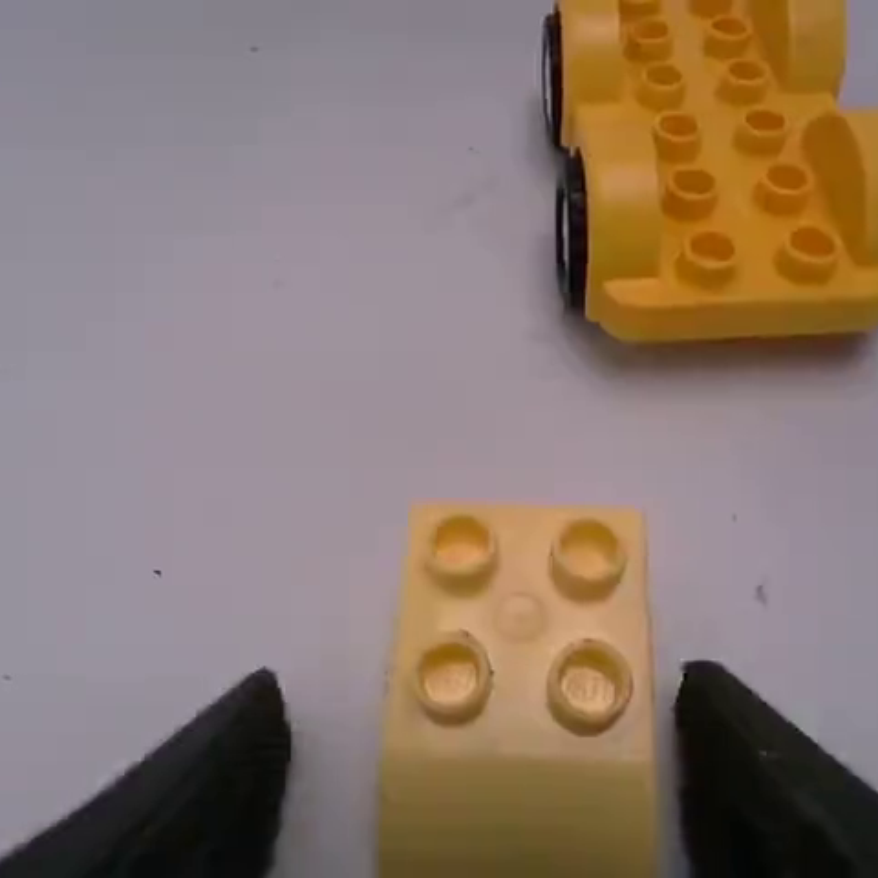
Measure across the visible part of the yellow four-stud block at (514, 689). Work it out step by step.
True size ≈ 3.1 cm
Opposite edges: (386, 689), (652, 689)
Apparent size = 652 − 386 = 266 px
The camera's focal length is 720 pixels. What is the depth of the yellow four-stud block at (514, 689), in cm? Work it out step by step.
Distance from the camera = focal length × true size ÷ apparent size = 720 × 3.1 ÷ 266 = 8.4 cm
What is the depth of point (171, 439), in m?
0.129
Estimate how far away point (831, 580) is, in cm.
11.0
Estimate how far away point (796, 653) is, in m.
0.105
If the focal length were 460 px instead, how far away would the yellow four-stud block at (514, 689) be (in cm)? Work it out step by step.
Distance from the camera = focal length × true size ÷ apparent size = 460 × 3.1 ÷ 266 = 5.4 cm
